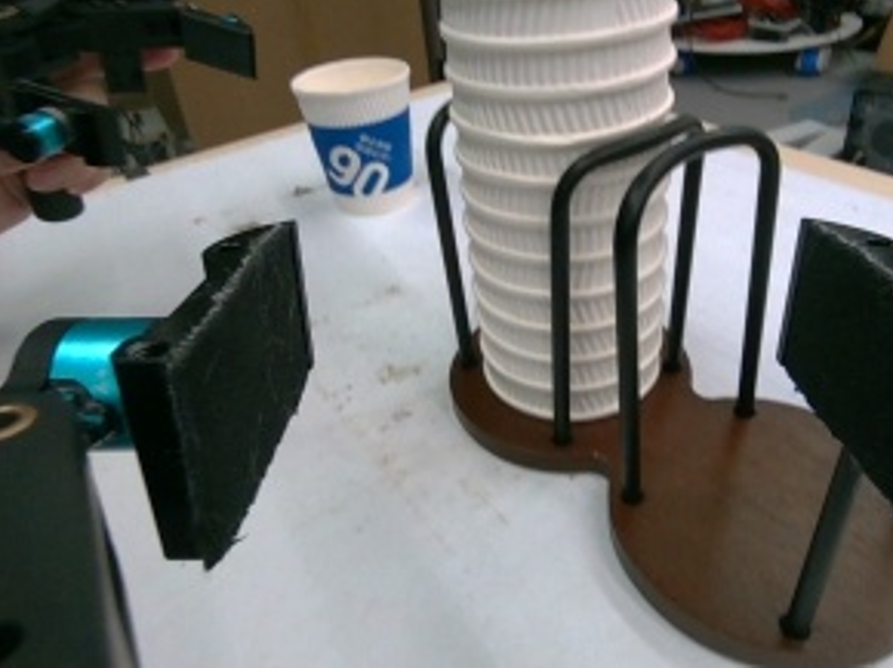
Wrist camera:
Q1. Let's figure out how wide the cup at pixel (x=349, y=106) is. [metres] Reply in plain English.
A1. A gripper closing on the cup at pixel (x=349, y=106) needs an opening of about 0.061m.

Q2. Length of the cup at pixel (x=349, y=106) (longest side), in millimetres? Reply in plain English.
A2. End to end, the cup at pixel (x=349, y=106) spans about 115mm.

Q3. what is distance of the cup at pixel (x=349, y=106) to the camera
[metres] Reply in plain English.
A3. The distance from the camera to the cup at pixel (x=349, y=106) is 0.427m.

